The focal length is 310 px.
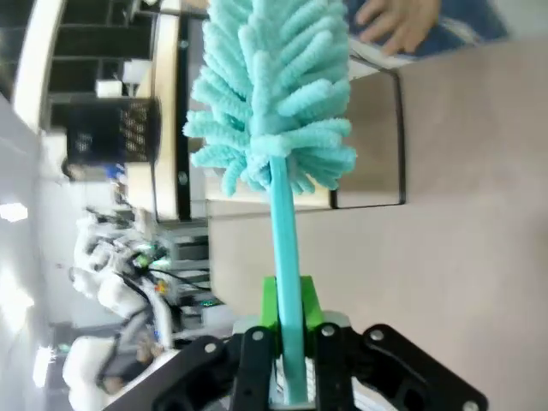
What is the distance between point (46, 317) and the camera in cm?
426.1

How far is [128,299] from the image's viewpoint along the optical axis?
95.6 centimetres

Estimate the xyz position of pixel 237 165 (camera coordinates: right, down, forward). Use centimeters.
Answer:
(-1.9, -2.4, 15.9)

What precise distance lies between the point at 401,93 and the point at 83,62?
19.317ft

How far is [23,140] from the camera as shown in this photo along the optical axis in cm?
364.3

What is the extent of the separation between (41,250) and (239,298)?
5592mm

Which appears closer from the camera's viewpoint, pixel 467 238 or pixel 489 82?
pixel 489 82

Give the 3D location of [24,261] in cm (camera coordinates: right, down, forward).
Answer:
(-376.3, 75.0, 350.5)

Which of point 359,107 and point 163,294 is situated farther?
point 163,294

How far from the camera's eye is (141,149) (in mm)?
313

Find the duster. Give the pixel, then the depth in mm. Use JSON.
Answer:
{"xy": [274, 95], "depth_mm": 138}

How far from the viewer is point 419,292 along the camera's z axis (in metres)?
0.429

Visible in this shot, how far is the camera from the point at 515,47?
261mm

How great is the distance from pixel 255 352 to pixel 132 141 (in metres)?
0.280

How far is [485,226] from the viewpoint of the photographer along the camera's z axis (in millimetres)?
337

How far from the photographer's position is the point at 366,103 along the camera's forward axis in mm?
494

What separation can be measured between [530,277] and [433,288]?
0.153m

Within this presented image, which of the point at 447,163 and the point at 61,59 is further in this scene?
the point at 61,59
